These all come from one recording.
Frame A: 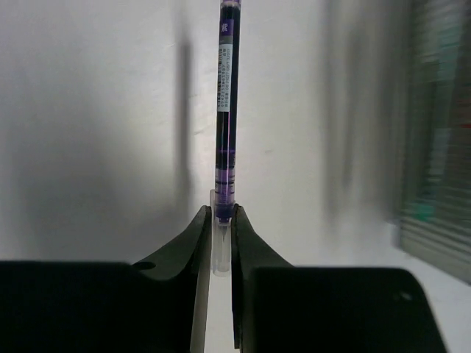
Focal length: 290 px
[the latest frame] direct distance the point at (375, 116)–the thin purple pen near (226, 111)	0.155 metres
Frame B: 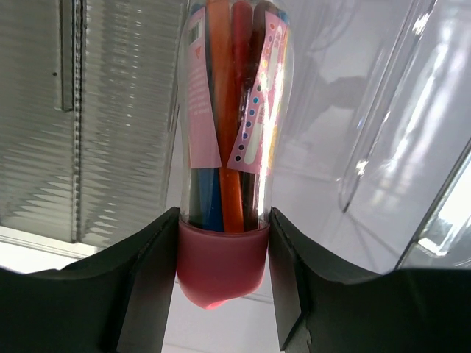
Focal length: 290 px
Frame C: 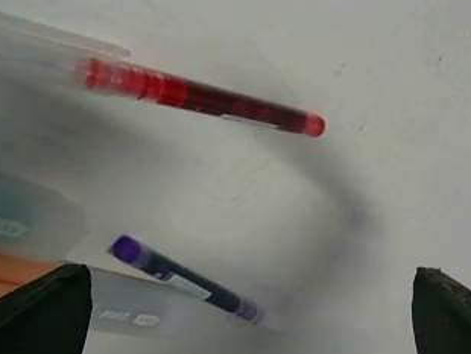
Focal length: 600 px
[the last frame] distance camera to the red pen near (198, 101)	0.203 metres
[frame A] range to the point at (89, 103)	0.166 metres
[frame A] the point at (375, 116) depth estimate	0.229 metres
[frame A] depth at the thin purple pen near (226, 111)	0.128 metres
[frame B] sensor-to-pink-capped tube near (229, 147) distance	0.110 metres
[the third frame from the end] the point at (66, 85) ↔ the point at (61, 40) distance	0.024 metres
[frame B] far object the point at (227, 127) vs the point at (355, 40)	The point at (355, 40)
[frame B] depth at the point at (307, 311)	0.065 metres
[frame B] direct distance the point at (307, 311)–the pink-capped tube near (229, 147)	0.064 metres
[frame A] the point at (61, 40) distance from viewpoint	0.156 metres
